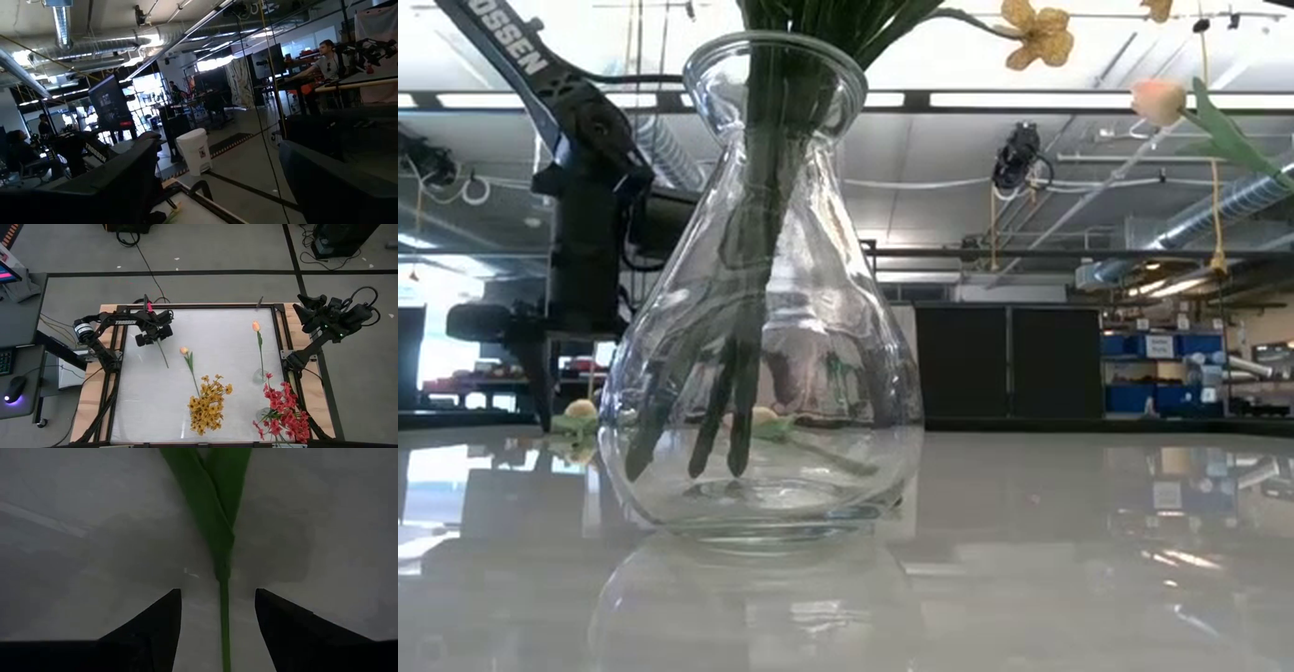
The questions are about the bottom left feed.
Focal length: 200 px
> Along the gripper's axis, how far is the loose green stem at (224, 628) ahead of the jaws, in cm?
0.7 cm
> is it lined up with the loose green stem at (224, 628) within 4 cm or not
yes
